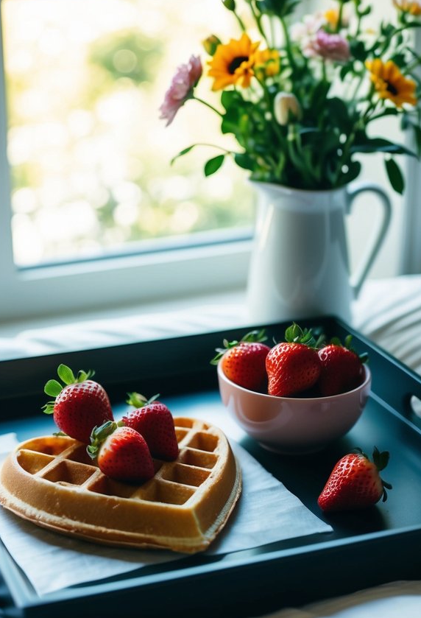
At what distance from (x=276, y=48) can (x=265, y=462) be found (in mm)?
612

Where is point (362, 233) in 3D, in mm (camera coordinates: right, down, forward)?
(269, -133, 1745)

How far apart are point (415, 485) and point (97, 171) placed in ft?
3.08

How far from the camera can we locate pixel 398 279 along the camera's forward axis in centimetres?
153

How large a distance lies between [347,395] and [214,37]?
0.51 m

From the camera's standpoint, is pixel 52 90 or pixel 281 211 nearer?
pixel 281 211

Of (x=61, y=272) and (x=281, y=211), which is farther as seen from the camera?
(x=61, y=272)

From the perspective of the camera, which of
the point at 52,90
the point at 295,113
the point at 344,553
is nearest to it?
the point at 344,553

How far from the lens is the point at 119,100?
1.71 metres

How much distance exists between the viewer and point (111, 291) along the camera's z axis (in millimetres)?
1718

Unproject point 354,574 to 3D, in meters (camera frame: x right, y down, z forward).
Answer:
(0.13, 0.24, 0.87)

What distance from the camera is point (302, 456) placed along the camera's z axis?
107 centimetres

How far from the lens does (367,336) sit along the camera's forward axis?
1376 millimetres

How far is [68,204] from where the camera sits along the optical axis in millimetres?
1729

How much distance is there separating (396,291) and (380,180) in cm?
29

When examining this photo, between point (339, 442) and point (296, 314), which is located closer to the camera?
point (339, 442)

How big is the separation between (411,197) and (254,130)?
0.42 m

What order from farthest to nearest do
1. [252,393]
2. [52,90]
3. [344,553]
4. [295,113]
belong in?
[52,90], [295,113], [252,393], [344,553]

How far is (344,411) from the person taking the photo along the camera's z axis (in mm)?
1046

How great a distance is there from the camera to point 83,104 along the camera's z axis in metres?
1.69

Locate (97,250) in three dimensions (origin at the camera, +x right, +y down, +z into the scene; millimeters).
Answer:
(-202, -105, 1759)

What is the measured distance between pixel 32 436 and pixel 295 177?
0.51 metres

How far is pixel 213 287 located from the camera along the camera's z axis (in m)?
1.80
